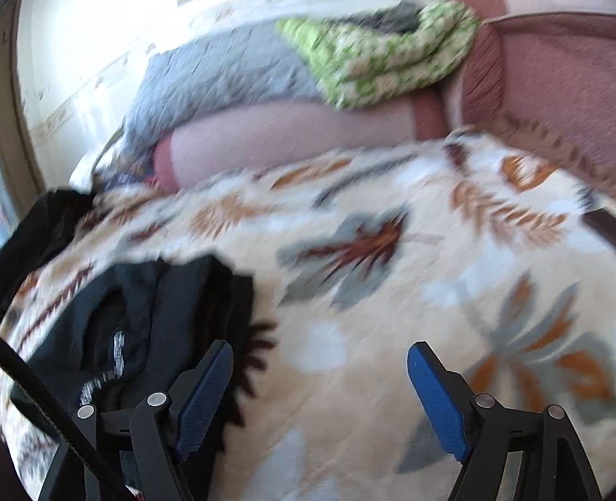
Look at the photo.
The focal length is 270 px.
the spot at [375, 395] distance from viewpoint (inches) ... 5.0
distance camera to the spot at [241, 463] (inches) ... 4.1
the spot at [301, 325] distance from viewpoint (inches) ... 7.3
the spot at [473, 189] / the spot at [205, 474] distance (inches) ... 14.9
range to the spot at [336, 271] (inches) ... 9.0
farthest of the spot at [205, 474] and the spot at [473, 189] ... spot at [473, 189]
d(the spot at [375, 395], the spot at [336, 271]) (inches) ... 4.7
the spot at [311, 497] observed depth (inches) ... 3.4
